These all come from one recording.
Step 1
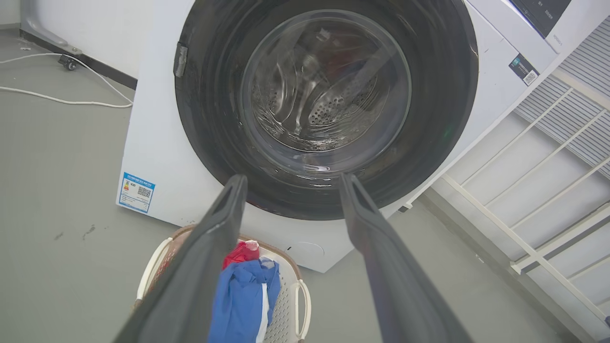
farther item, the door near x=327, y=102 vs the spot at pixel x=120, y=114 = The spot at pixel x=120, y=114
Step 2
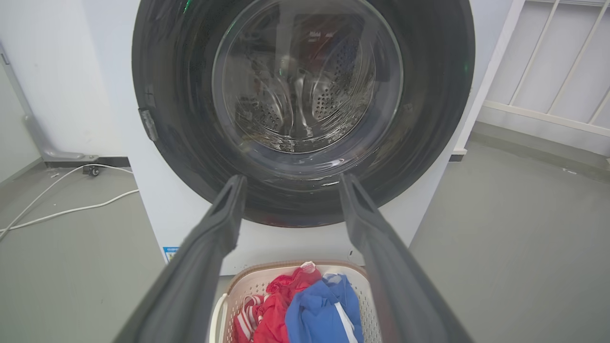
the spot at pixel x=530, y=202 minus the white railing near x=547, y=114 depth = -42 centimeters
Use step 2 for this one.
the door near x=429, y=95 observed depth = 36 centimeters
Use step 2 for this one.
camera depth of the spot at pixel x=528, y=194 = 103 centimeters
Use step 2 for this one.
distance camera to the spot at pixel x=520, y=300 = 60 centimeters
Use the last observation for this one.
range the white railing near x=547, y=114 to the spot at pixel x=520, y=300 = 142 centimeters
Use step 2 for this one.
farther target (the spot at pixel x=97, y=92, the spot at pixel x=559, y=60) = The spot at pixel x=559, y=60
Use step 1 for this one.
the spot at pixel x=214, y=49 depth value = 35 centimeters
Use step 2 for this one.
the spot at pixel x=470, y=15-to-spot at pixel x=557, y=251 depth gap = 46 centimeters
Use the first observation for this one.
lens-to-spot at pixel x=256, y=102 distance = 45 centimeters
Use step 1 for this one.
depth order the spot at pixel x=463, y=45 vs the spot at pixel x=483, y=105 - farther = The spot at pixel x=483, y=105
